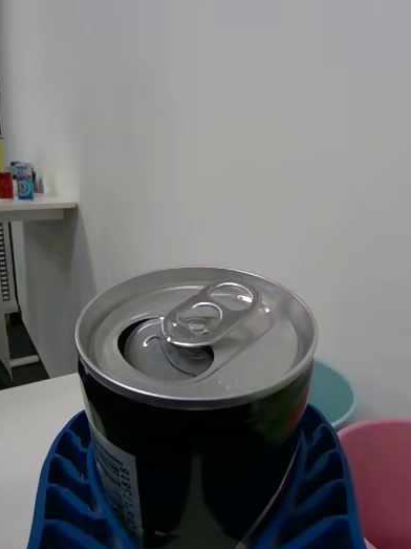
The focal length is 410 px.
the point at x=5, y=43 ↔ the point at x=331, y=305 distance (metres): 2.61
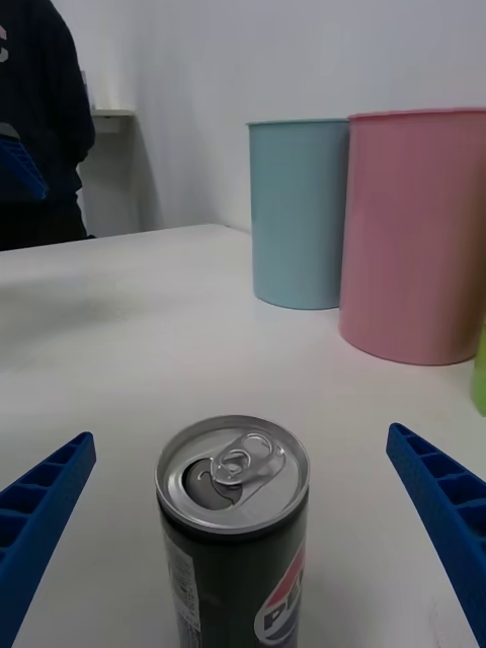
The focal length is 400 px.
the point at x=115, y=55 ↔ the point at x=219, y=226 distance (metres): 0.94
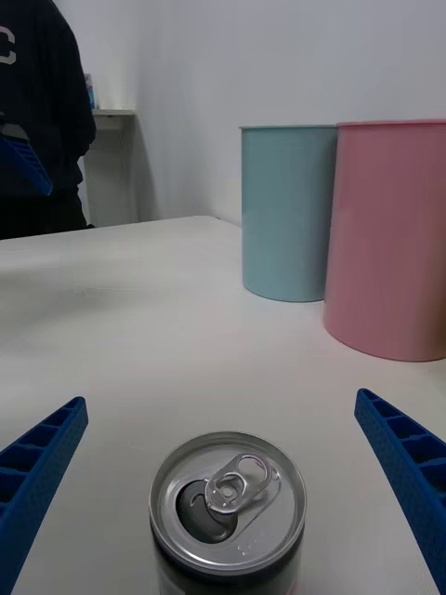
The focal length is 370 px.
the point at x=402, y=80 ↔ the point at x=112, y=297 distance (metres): 0.50
